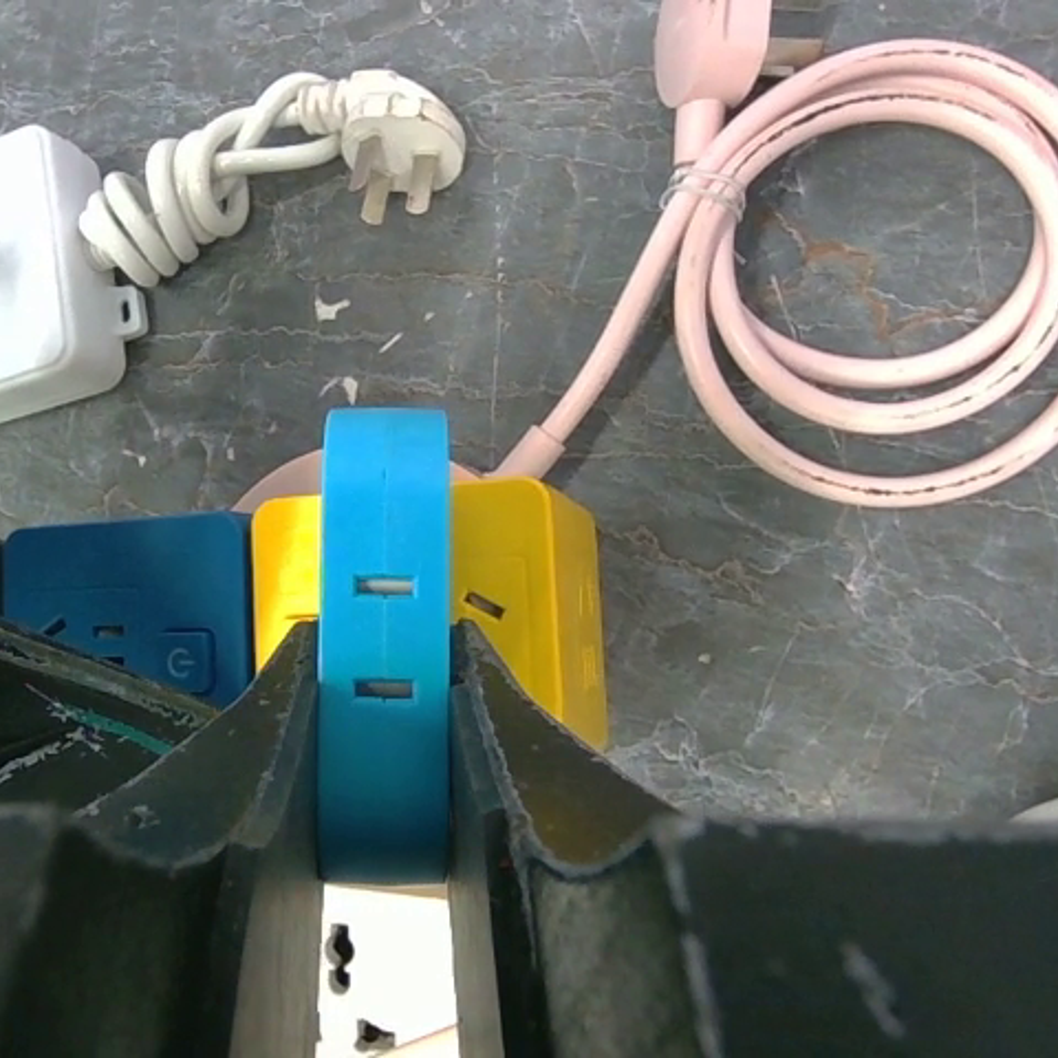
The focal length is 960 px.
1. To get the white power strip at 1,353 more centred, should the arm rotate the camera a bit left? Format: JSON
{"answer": "yes"}
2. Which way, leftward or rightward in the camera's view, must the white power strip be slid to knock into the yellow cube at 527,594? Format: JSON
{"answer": "rightward"}
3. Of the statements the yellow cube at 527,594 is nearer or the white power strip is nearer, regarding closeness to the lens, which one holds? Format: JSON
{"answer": "the yellow cube is nearer"}
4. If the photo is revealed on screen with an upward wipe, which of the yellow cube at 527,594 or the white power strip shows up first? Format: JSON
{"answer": "the yellow cube"}
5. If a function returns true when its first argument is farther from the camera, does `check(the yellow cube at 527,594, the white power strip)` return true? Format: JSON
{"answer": "no"}
